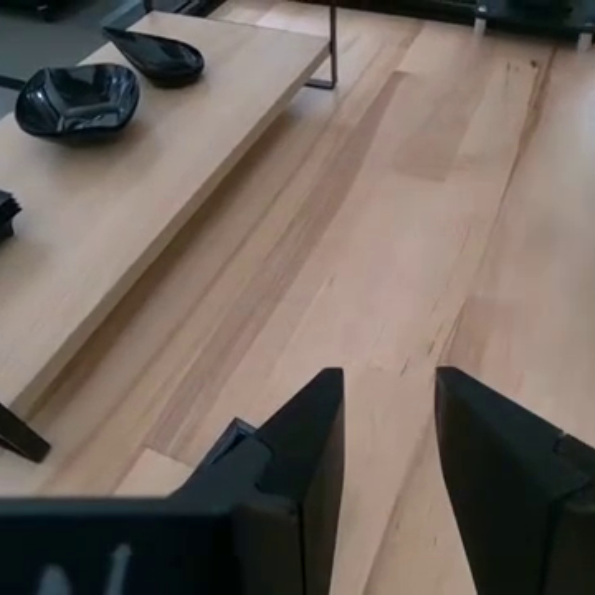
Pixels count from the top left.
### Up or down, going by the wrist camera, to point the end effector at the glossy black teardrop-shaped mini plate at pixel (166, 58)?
up

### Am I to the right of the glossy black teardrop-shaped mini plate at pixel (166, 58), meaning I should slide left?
yep

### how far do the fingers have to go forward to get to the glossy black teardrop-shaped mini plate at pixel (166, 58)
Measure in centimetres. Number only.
37

